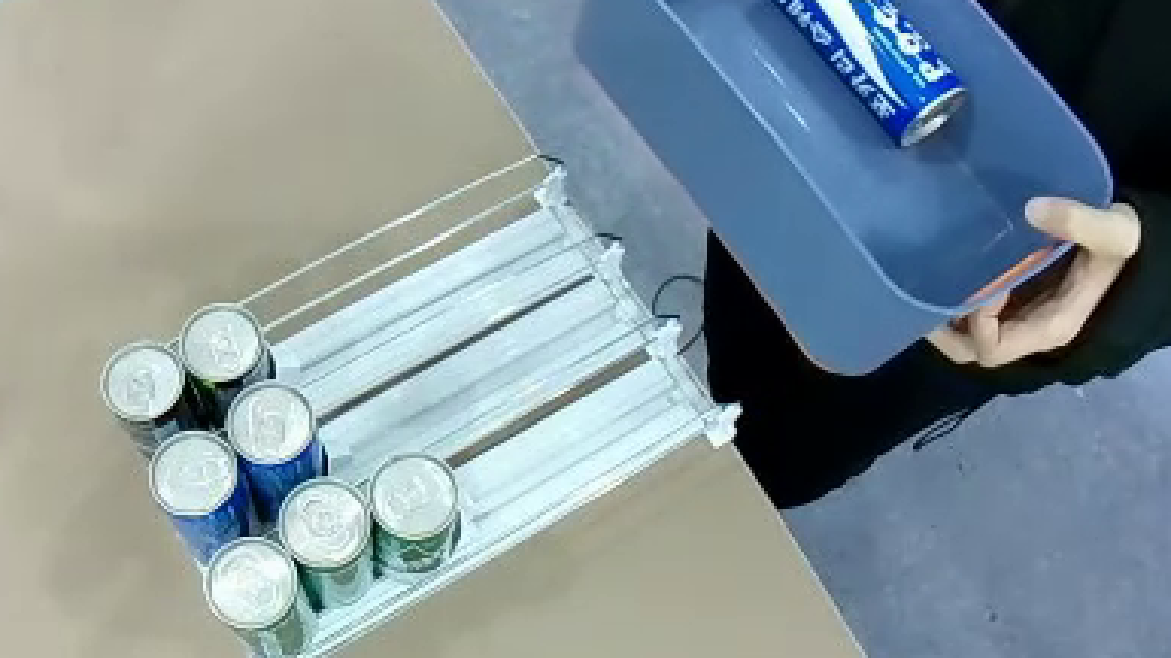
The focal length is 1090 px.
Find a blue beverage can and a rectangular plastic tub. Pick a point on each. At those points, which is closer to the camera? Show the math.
Blue beverage can: at (195, 468), depth ≈ 60.4 cm
Rectangular plastic tub: at (720, 83), depth ≈ 52.5 cm
Depths: 52.5 < 60.4
Closer to the camera: rectangular plastic tub
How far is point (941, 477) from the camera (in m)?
1.804
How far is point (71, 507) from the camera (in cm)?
73.4
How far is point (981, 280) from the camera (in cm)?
57.6
